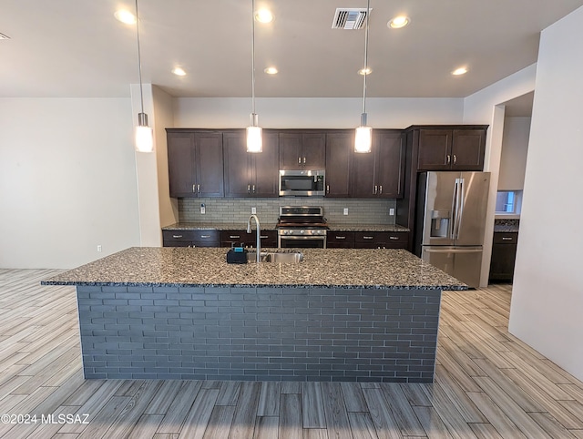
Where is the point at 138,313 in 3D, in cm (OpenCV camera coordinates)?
(-115, 71, 202)

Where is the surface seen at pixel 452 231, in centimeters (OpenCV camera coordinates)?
(232, 18, 388)

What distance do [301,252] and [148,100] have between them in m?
3.23

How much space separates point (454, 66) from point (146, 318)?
13.7 feet

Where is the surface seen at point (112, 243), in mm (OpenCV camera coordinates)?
(-3194, 431, 4805)

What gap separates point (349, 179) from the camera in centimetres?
438

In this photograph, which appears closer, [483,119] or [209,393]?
[209,393]

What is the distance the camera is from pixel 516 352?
2520 mm

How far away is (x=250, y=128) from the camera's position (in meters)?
1.95

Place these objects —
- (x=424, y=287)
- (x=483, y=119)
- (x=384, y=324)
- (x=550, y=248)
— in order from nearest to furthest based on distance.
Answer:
(x=424, y=287) < (x=384, y=324) < (x=550, y=248) < (x=483, y=119)

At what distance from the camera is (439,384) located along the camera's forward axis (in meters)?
2.08

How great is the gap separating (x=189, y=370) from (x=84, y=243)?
4.04m

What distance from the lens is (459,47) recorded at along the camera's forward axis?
2.77 metres

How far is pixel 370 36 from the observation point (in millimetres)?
2564

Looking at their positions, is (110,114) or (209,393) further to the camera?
(110,114)

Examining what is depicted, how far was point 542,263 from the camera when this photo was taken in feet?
8.02

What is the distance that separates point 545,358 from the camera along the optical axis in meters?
2.42

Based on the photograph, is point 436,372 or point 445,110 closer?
point 436,372

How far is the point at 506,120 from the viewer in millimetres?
4344

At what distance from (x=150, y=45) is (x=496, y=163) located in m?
4.64

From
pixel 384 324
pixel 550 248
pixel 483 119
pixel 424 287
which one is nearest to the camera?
pixel 424 287

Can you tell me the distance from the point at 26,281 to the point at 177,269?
398 centimetres

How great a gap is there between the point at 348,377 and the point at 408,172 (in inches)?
126
